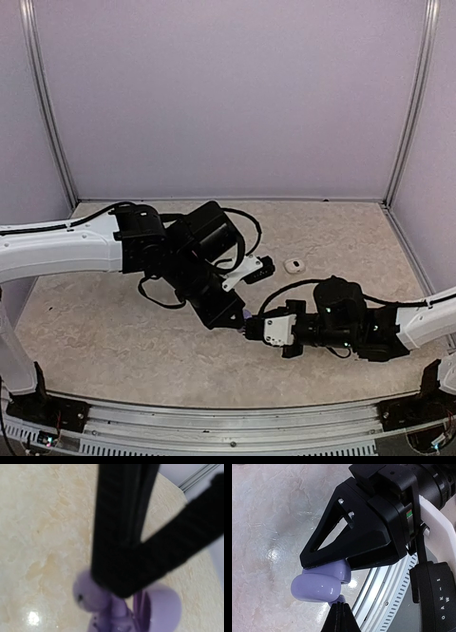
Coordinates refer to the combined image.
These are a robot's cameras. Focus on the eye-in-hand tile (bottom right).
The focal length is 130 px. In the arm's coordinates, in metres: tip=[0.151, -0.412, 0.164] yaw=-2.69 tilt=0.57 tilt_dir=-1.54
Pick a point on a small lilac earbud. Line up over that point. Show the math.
Small lilac earbud: at (338, 600)
Where the gripper would land: (318, 574)
Gap right in the image ≈ -0.001 m
Gap up in the image ≈ 0.008 m (as if seen from straight overhead; perspective puts the point's pixel below the landing spot)
Image right, in the arm's axes = (cos(yaw), sin(yaw)) = (cos(-2.69), sin(-2.69)) = (-0.900, -0.436)
Image up, in the arm's axes = (-sin(yaw), cos(yaw)) = (0.436, -0.900)
Move = gap right × image right + gap up × image up = -0.001 × (-0.900, -0.436) + 0.008 × (0.436, -0.900) = (0.004, -0.007) m
New position = tip + move = (0.151, -0.412) + (0.004, -0.007) = (0.155, -0.419) m
Distance to move = √(0.004² + (-0.007)²) = 0.008 m
Lined up to begin with (within 0.02 m)? 0.008 < 0.02, so yes
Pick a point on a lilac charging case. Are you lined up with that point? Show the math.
Lilac charging case: at (316, 588)
Where the gripper would land: (318, 574)
Gap right in the image ≈ -0.017 m
Gap up in the image ≈ 0.019 m (as if seen from straight overhead; perspective puts the point's pixel below the landing spot)
Image right, in the arm's axes = (cos(yaw), sin(yaw)) = (cos(-2.69), sin(-2.69)) = (-0.900, -0.436)
Image up, in the arm's axes = (-sin(yaw), cos(yaw)) = (0.436, -0.900)
Move = gap right × image right + gap up × image up = -0.017 × (-0.900, -0.436) + 0.019 × (0.436, -0.900) = (0.024, -0.010) m
New position = tip + move = (0.151, -0.412) + (0.024, -0.010) = (0.175, -0.422) m
Distance to move = √(0.024² + (-0.010)²) = 0.026 m
Lined up (within 0.02 m)? 0.026 ≥ 0.02, so no
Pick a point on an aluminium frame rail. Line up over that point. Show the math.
Aluminium frame rail: at (387, 593)
Where the gripper would land: (318, 574)
Gap right in the image ≈ 0.160 m
Gap up in the image ≈ -0.060 m
Image right, in the arm's axes = (cos(yaw), sin(yaw)) = (cos(-2.69), sin(-2.69)) = (-0.900, -0.436)
Image up, in the arm's axes = (-sin(yaw), cos(yaw)) = (0.436, -0.900)
Move = gap right × image right + gap up × image up = 0.160 × (-0.900, -0.436) + (-0.060) × (0.436, -0.900) = (-0.170, -0.016) m
New position = tip + move = (0.151, -0.412) + (-0.170, -0.016) = (-0.019, -0.428) m
Distance to move = √((-0.170)² + (-0.016)²) = 0.171 m
Lined up to begin with (within 0.02 m)? 0.171 ≥ 0.02, so no
